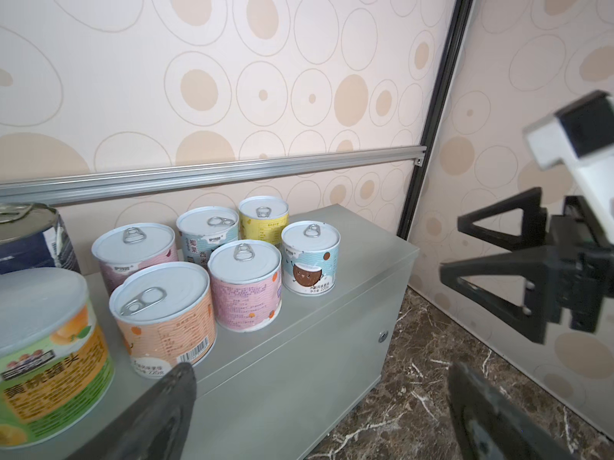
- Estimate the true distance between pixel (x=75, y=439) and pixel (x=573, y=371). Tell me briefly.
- My estimate is 94.1 centimeters.
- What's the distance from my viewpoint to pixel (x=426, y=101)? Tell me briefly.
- Roughly 74.8 centimeters from the viewpoint.
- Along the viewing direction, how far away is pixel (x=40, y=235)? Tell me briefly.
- 21.6 centimeters.
